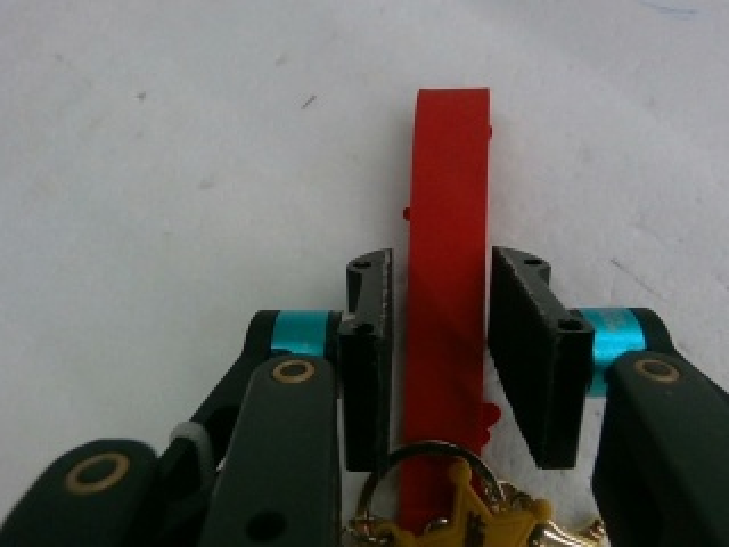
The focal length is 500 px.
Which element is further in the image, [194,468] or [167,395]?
[167,395]

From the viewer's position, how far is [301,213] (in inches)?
4.66

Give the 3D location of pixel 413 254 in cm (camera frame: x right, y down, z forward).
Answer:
(0.9, -0.4, 9.3)

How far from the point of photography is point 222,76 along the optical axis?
12.9 cm

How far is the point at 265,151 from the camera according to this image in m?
0.123

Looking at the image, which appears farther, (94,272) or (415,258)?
(94,272)

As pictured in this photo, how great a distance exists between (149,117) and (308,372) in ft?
0.311

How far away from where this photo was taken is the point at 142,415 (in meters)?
0.111

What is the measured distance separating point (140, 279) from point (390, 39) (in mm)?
86

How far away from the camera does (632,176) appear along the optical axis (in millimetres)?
114

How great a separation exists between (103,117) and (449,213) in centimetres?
9.5

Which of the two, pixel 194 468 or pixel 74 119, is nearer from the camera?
pixel 194 468

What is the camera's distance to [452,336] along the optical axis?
0.089 m

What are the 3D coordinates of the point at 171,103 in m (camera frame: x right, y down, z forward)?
(-0.049, -0.043, 0.129)

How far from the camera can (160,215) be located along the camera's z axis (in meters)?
0.121

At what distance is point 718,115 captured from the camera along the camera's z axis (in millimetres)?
116

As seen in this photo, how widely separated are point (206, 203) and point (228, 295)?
24mm

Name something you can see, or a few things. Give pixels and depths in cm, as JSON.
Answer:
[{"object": "red tag", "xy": [449, 206], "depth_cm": 9.4}]
